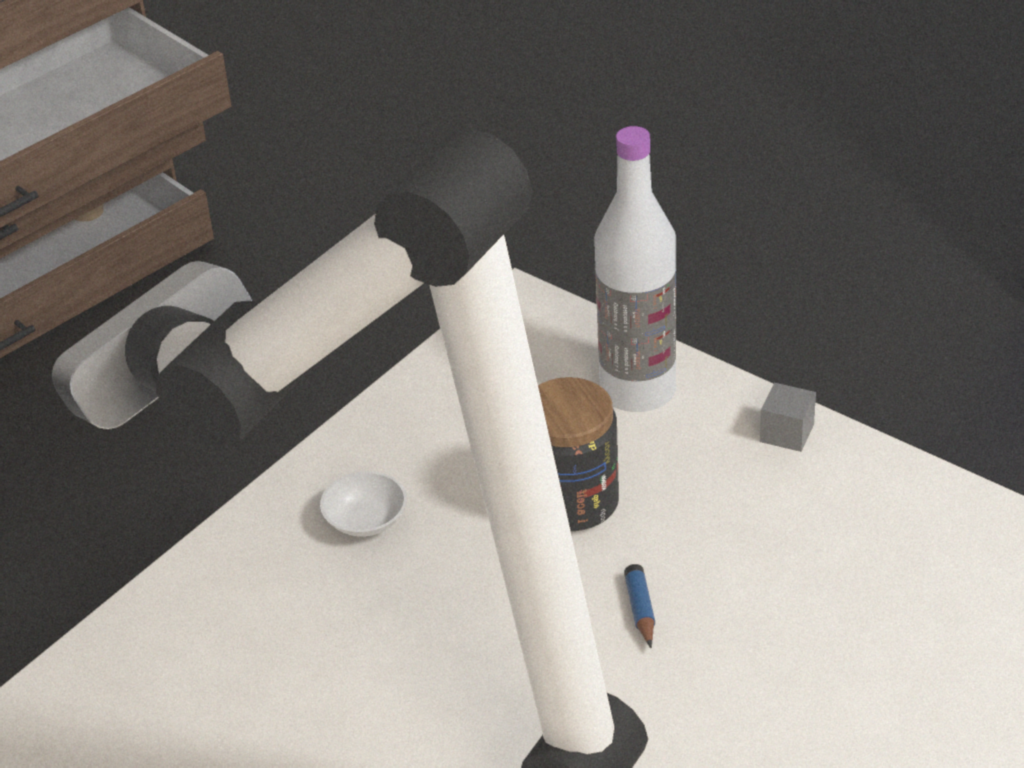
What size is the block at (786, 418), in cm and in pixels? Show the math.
Real size ≈ 5.7 cm
Opposite edges: (780, 446), (794, 387)
Size in the image = √((794 − 780)² + (446 − 387)²) = 61 px
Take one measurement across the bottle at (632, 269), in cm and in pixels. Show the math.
Real size ≈ 7.5 cm
Opposite edges: (595, 269), (675, 269)
Size in the image = 675 − 595 = 80 px
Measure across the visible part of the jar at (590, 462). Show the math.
Real size ≈ 13.6 cm
Opposite edges: (571, 377), (603, 520)
Size in the image = √((603 − 571)² + (520 − 377)²) = 147 px
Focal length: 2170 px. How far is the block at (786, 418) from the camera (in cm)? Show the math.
Distance = focal length × real size / size in the image = 2170 × 5.7 / 61 = 202.8 cm
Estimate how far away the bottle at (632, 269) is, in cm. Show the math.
Distance = focal length × real size / size in the image = 2170 × 7.5 / 80 = 203.4 cm
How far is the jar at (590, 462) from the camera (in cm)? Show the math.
Distance = focal length × real size / size in the image = 2170 × 13.6 / 147 = 200.8 cm
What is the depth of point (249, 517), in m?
2.046
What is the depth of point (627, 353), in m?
2.083
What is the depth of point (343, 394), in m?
3.100
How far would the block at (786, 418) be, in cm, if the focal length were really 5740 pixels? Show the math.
Distance = focal length × real size / size in the image = 5740 × 5.7 / 61 = 536.4 cm
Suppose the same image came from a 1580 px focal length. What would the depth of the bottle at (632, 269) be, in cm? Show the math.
Distance = focal length × real size / size in the image = 1580 × 7.5 / 80 = 148.1 cm
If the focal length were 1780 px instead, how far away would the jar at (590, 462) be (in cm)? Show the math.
Distance = focal length × real size / size in the image = 1780 × 13.6 / 147 = 164.7 cm
